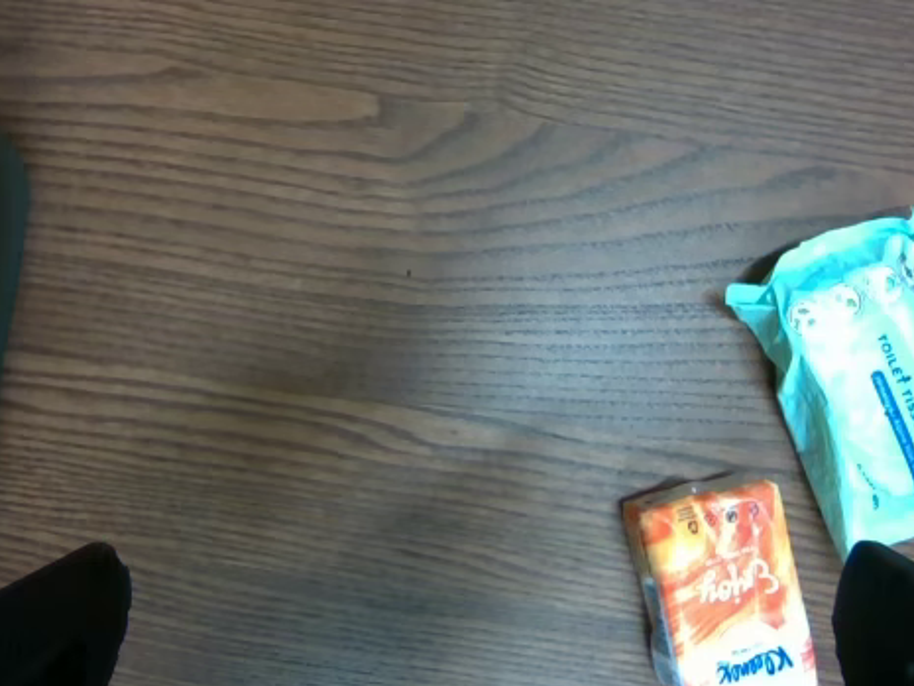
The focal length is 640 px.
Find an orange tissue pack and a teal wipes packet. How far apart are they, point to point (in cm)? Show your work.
Orange tissue pack: at (724, 592), depth: about 22.0 cm
Teal wipes packet: at (887, 384), depth: about 22.6 cm
Gap in the image plane: about 9.4 cm
Depth gap = 22.6 - 22.0 = 0.6 cm
Distance = sqrt(gap in the image plane^2 + depth gap^2) = sqrt(9.4^2 + 0.6^2) = 9.4 cm
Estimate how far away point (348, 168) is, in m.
0.25
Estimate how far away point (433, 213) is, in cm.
25.4
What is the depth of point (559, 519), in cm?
25.2
